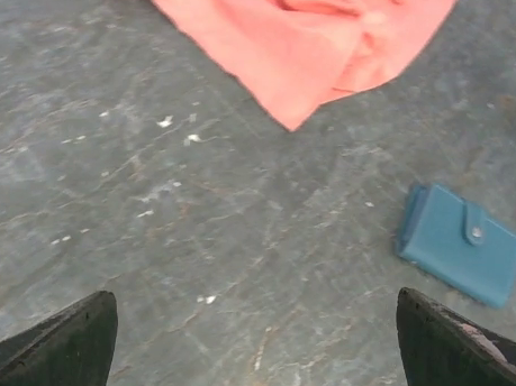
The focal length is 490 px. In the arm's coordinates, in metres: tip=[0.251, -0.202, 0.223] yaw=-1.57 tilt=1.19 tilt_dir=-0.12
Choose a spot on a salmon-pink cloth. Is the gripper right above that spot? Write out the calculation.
Salmon-pink cloth: at (314, 31)
Where the gripper would land: (171, 350)
Error right in the picture ≈ 0.096 m
Error up in the picture ≈ 0.251 m
Picture right, in the arm's axes = (cos(yaw), sin(yaw)) = (cos(-1.57), sin(-1.57)) = (0.001, -1.000)
Picture up, in the arm's axes = (-sin(yaw), cos(yaw)) = (1.000, 0.001)
Move = error right · picture right + error up · picture up = 0.096 · (0.001, -1.000) + 0.251 · (1.000, 0.001) = (0.251, -0.096) m
Goal = tip + move = (0.251, -0.202) + (0.251, -0.096) = (0.502, -0.298) m
Distance to move = √(0.251² + (-0.096)²) = 0.269 m
Lined up (within 0.02 m)? 0.269 ≥ 0.02, so no
